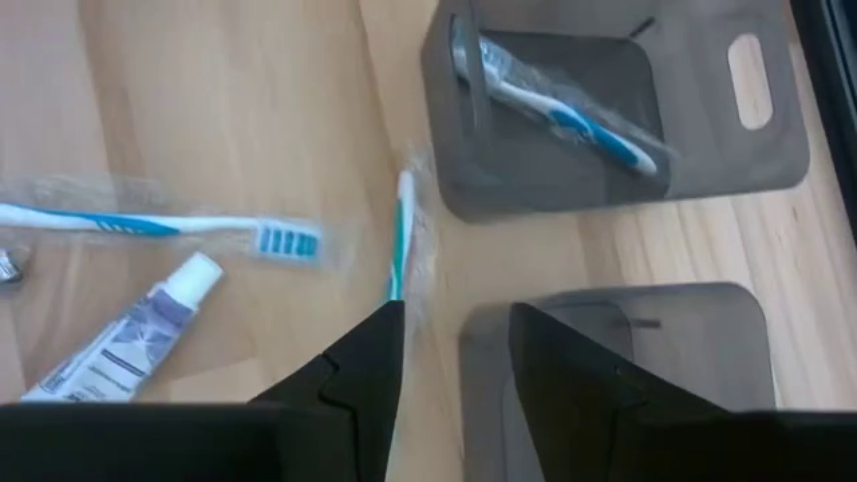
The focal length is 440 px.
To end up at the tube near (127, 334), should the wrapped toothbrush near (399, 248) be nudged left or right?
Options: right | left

left

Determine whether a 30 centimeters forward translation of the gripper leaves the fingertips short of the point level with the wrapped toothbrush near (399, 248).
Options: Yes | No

No

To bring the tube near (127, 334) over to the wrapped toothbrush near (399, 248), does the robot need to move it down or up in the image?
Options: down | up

up

